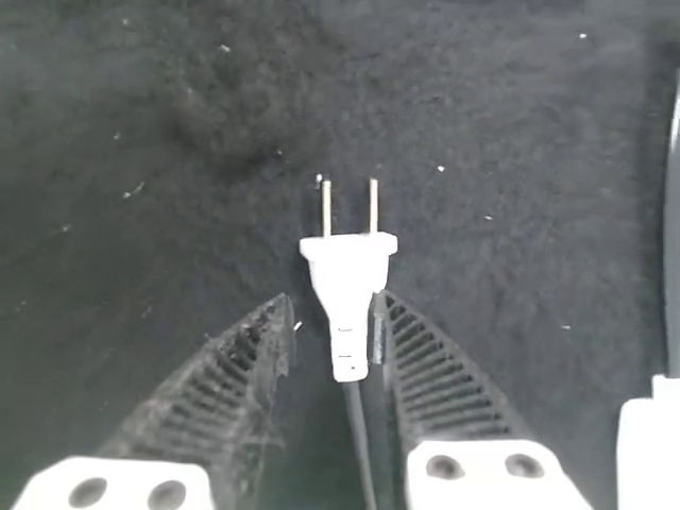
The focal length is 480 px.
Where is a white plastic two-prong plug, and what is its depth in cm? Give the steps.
Position in the image: (347, 262)
Edges: (314, 287), (388, 268)
Span in pixels = sqrt((388 - 314)^2 + (287 - 268)^2) = 76 px
Actual span ≈ 2.0 cm
Distance = focal length * actual span / span in pixels = 480 * 2.0 / 76 = 12.6 cm
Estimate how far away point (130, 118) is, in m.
0.12
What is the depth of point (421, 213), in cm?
13.5
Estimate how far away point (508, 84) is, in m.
0.14
